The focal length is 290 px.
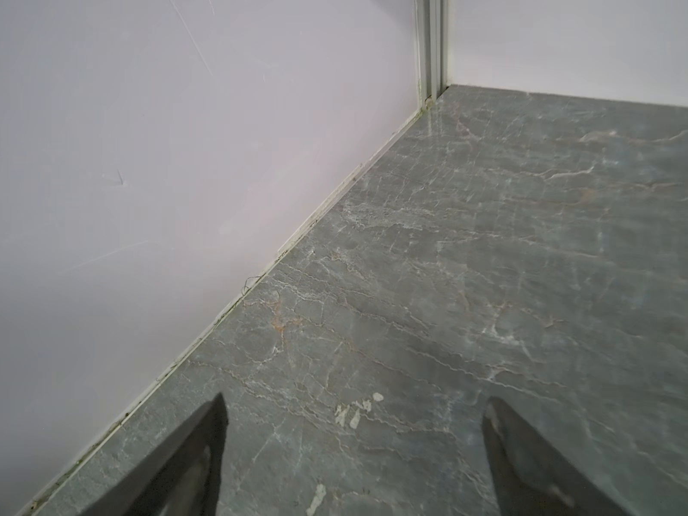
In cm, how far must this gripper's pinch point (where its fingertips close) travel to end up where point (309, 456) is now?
13.2

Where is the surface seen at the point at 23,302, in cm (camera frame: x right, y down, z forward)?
(-22.3, 2.9, 20.3)

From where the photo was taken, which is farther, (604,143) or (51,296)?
(604,143)

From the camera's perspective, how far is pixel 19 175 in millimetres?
182

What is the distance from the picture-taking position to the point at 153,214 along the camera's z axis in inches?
9.43

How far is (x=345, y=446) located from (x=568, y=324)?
6.91 inches

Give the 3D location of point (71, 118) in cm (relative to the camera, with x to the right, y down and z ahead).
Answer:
(-17.7, -8.5, 18.8)

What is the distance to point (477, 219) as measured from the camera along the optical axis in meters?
0.28

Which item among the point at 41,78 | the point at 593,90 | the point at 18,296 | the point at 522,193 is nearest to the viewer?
the point at 41,78

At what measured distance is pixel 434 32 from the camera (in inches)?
15.82

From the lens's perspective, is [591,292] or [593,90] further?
[593,90]

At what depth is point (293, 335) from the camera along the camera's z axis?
257 mm

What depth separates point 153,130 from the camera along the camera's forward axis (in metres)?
0.22

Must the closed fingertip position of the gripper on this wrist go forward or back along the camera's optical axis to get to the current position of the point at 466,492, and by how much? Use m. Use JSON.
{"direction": "forward", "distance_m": 0.074}

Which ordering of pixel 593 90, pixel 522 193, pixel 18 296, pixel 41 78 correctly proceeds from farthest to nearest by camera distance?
pixel 593 90 → pixel 522 193 → pixel 18 296 → pixel 41 78

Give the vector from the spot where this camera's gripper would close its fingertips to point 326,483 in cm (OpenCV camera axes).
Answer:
(-1.1, 8.5, 9.3)

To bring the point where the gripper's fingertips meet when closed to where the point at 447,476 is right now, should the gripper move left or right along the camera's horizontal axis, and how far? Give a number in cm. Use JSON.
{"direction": "right", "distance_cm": 6.2}

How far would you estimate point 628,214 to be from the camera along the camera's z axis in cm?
24.3

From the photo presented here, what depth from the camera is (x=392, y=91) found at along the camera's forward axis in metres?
0.41

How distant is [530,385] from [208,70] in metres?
0.32

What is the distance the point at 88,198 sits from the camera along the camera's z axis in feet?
0.68

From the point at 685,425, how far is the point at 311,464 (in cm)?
21.8

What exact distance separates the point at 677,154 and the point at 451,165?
19.7cm

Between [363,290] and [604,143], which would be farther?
[604,143]

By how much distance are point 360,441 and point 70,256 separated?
0.790ft

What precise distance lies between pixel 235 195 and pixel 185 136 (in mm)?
64

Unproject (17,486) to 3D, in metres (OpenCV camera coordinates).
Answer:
(-0.257, 0.168, 0.233)
